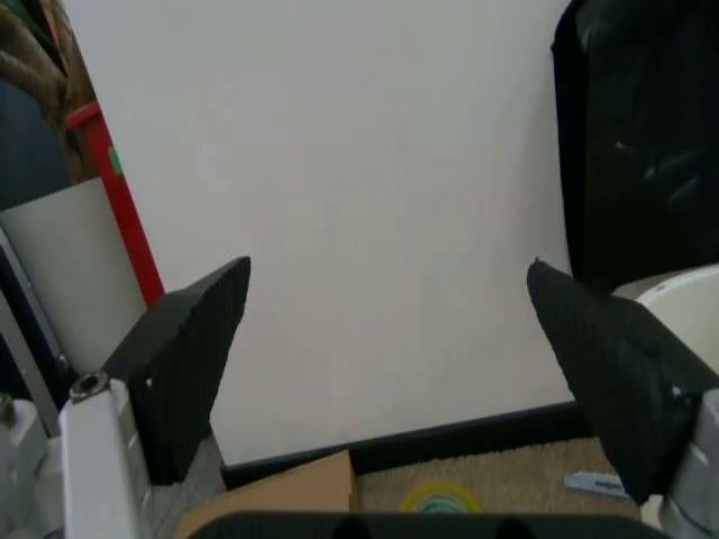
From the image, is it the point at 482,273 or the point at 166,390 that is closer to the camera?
the point at 166,390

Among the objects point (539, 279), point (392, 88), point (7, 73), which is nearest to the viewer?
point (539, 279)

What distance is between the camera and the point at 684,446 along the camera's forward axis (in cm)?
7.1

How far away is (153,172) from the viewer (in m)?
0.567

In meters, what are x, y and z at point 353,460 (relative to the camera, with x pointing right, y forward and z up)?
(-0.010, 0.658, -0.258)

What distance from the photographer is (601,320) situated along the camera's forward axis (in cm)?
8.9

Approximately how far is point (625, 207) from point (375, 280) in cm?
33.9

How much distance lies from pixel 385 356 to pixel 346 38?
1.201 feet

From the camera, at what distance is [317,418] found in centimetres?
65.4

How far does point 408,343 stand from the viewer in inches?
23.38

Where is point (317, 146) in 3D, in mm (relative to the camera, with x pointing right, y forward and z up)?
(-61, 528, 136)

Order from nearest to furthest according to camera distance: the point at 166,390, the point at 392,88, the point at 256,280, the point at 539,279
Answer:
1. the point at 166,390
2. the point at 539,279
3. the point at 392,88
4. the point at 256,280

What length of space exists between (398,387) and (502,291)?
20.8 centimetres

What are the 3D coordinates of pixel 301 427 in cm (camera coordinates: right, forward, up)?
(-10.5, 66.4, -21.4)

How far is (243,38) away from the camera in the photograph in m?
0.501

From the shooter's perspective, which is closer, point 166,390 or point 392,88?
point 166,390

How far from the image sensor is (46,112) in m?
0.891

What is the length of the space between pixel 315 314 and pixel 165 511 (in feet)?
1.528

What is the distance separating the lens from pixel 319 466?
0.619m

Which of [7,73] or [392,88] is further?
[7,73]

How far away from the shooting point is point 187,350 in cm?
8.7

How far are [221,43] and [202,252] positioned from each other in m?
0.242

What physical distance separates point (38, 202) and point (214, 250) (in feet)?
1.687
